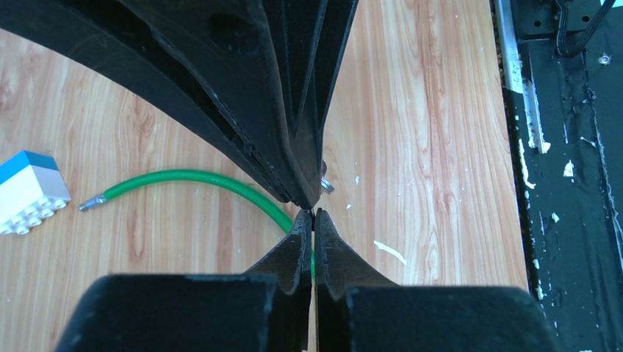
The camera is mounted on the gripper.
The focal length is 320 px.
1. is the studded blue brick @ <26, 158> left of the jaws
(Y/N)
Y
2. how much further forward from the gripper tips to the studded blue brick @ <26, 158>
135mm
